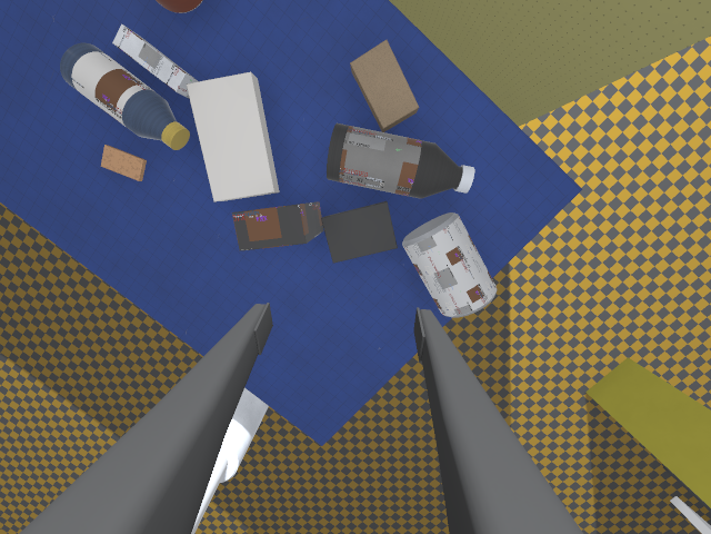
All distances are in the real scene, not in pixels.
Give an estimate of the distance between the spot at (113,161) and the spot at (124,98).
3.9 inches
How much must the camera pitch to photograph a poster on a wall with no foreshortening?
77°
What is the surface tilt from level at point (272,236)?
0°
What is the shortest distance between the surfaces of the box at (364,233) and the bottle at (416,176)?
0.4 inches
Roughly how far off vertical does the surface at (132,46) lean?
90°
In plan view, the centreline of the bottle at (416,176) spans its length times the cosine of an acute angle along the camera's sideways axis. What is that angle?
11°
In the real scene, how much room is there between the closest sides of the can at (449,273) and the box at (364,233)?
0.3 inches
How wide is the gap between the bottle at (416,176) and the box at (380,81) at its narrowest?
0.2 inches
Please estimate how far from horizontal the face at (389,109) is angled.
0°
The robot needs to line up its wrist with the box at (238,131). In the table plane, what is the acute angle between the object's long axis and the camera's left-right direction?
82°
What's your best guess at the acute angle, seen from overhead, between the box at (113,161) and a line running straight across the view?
21°
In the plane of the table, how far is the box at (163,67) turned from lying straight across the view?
37°
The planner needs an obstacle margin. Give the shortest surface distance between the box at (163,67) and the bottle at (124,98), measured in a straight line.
0.6 inches
